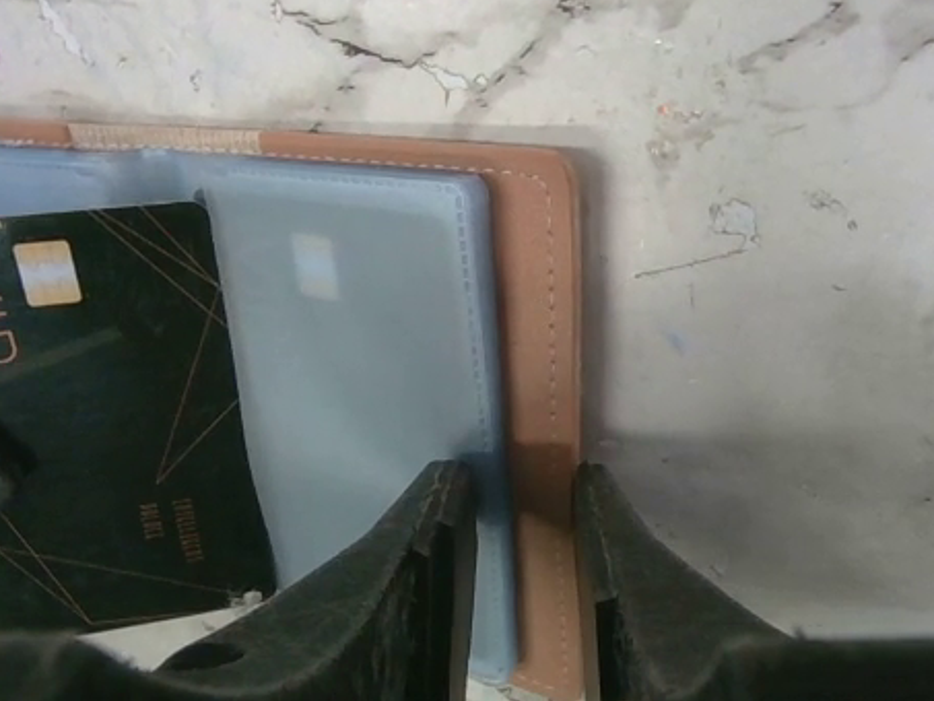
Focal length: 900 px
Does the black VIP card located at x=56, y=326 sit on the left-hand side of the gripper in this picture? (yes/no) yes
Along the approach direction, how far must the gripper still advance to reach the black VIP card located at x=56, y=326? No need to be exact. Still 2 cm.
